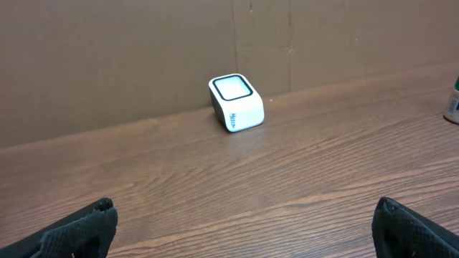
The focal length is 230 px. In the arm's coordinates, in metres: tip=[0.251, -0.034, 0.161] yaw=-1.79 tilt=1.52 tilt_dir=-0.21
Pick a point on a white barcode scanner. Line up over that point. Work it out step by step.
White barcode scanner: pixel (237, 99)
Spot straight below the gripper: below the picture
Gap right in the picture ≈ 0.002 m
Gap up in the picture ≈ 0.384 m
Picture right, in the arm's axes = (cos(yaw), sin(yaw)) = (cos(-1.79), sin(-1.79)) = (-0.217, -0.976)
Picture up, in the arm's axes = (-sin(yaw), cos(yaw)) = (0.976, -0.217)
Move = gap right × picture right + gap up × picture up = 0.002 × (-0.217, -0.976) + 0.384 × (0.976, -0.217) = (0.374, -0.085) m
Goal = tip + move = (0.251, -0.034) + (0.374, -0.085) = (0.625, -0.119) m
Distance to move = √(0.374² + (-0.085)²) = 0.384 m
Lined up already (within 0.02 m)? 0.384 ≥ 0.02, so no
